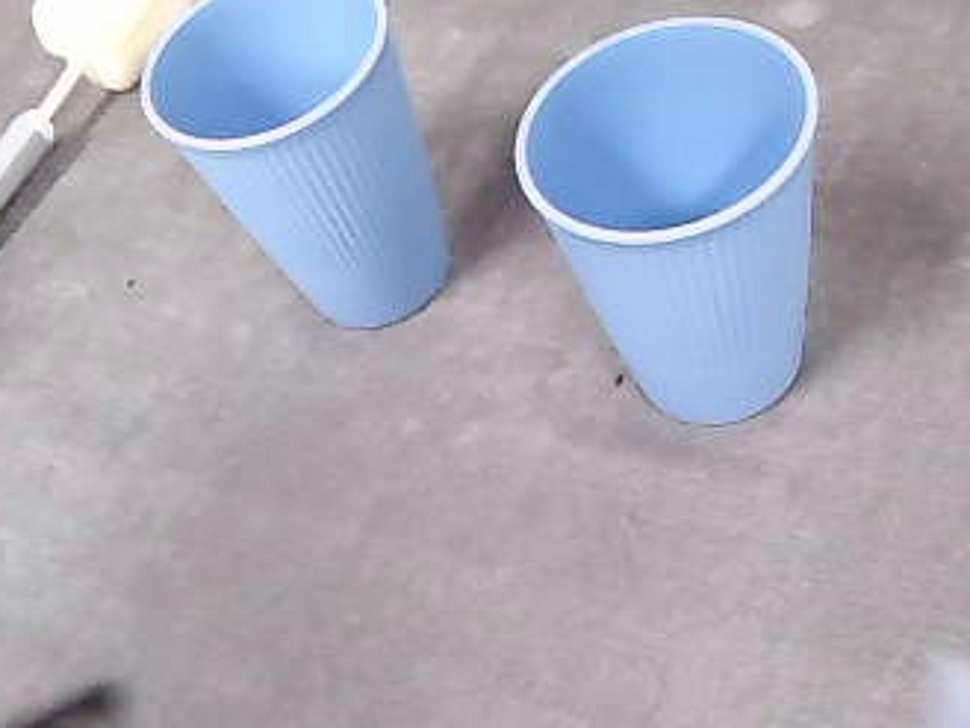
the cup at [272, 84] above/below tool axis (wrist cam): up by 0.03 meters
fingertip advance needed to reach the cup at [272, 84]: 0.37 meters
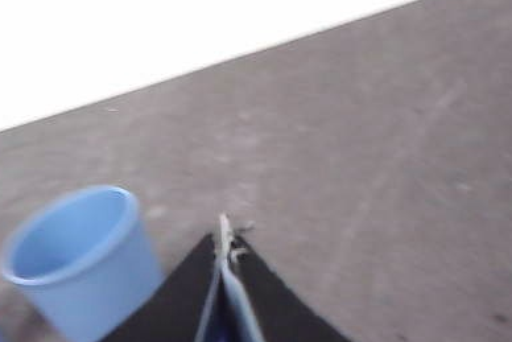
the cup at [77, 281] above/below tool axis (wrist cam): down by 0.11 meters
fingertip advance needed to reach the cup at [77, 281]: 0.15 meters
